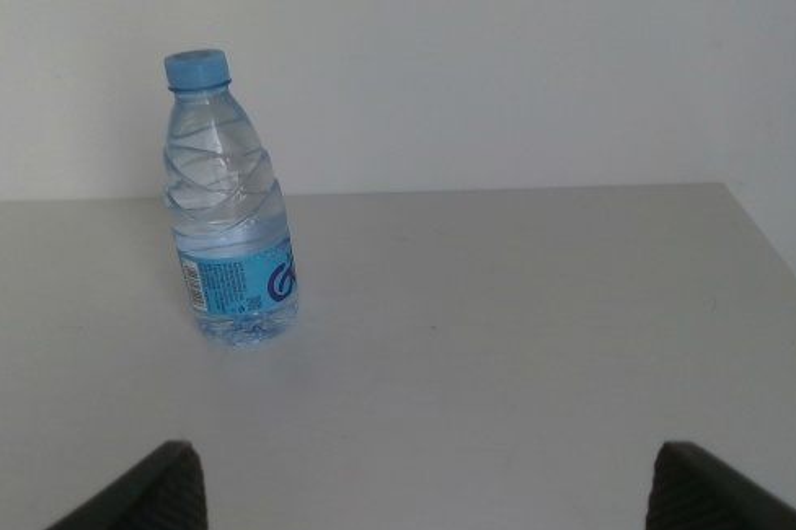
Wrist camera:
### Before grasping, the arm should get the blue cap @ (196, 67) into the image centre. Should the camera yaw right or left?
left

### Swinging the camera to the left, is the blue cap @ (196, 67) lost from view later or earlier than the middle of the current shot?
later

